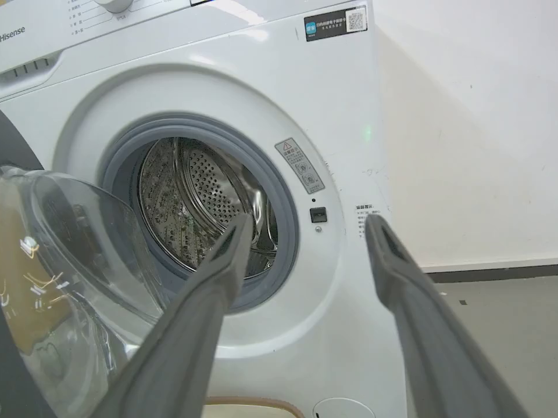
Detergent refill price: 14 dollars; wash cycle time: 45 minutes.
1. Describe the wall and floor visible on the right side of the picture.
There is a plain white wall with a dark strip along its base, above a grey floor.
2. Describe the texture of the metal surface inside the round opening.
The metal surface is dotted with many small holes.
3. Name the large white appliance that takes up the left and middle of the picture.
a front-loading washing machine
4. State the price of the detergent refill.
14 dollars
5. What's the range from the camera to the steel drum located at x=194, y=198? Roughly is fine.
Around 19 inches.
